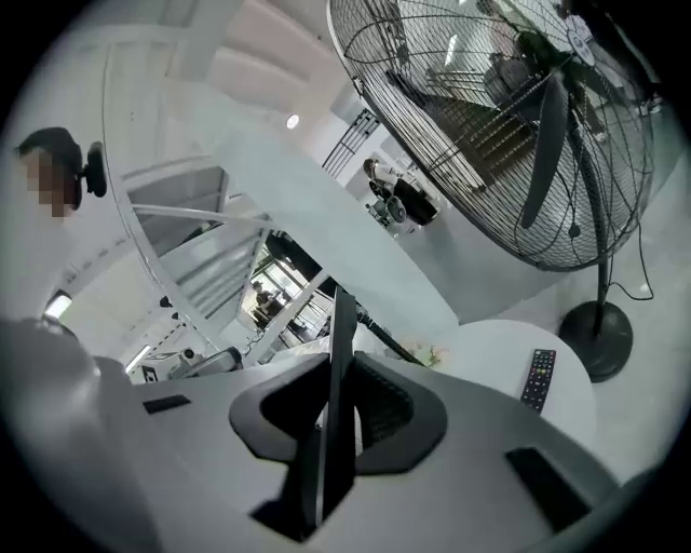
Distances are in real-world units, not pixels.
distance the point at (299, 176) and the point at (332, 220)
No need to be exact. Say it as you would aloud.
two hundred six millimetres
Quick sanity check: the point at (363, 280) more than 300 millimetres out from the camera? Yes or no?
yes
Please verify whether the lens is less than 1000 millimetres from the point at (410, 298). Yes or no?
yes
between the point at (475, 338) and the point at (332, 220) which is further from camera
the point at (332, 220)
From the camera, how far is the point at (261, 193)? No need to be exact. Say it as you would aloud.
five hundred eighty-three millimetres
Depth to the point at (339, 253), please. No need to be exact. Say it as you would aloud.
six hundred eighteen millimetres
